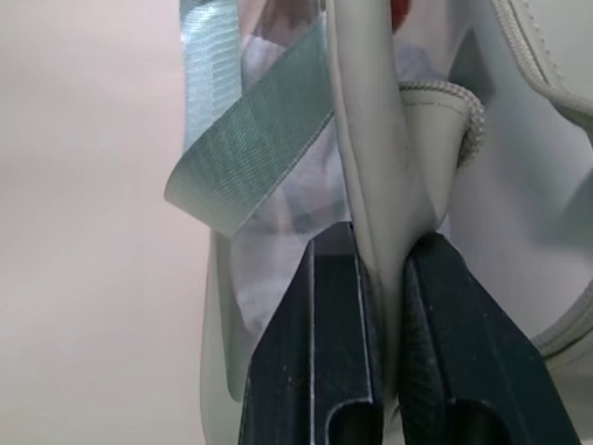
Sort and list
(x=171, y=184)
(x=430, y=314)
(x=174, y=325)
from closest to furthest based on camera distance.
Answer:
1. (x=430, y=314)
2. (x=171, y=184)
3. (x=174, y=325)

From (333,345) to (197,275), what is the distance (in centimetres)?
17.2

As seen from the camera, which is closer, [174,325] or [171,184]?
[171,184]

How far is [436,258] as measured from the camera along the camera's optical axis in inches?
2.92

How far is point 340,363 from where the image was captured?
0.203ft

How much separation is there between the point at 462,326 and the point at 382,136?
0.094ft

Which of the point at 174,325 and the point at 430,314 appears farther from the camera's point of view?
the point at 174,325

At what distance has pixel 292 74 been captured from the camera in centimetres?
11.2

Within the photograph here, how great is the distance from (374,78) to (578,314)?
44 millimetres

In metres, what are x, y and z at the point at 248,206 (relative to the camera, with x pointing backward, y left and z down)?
(-0.135, 0.012, -0.004)

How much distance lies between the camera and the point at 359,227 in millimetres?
76

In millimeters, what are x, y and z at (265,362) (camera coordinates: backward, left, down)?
(-65, 4, 17)

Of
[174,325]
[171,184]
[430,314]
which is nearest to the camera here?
[430,314]

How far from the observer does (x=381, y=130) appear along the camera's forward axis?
0.077m

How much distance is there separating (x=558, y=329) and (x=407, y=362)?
0.078 feet

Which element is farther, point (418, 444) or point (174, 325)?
point (174, 325)

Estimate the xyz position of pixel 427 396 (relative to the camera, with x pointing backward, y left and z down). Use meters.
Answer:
(-0.063, -0.015, 0.021)

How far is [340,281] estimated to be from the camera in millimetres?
71

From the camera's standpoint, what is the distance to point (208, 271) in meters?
0.231

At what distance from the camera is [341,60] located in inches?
3.11

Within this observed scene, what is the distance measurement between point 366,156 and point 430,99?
1.9 centimetres

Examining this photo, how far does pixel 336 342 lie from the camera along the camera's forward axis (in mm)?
64
